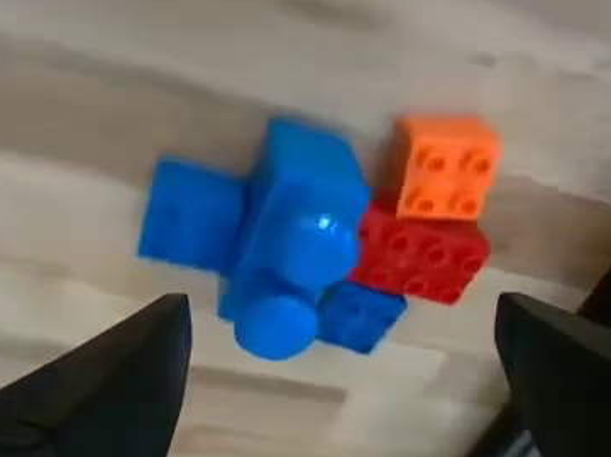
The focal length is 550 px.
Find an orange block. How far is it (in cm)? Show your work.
Location: (447, 149)
Edges: (391, 166), (495, 166)
Span in pixels = 495 − 391 = 104 px
Real span ≈ 3.6 cm
Depth = focal length × real span / span in pixels = 550 × 3.6 / 104 = 19.0 cm
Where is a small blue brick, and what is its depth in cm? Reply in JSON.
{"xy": [361, 312], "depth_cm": 22.5}
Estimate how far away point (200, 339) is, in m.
0.254
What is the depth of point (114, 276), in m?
0.229
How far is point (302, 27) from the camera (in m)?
0.181
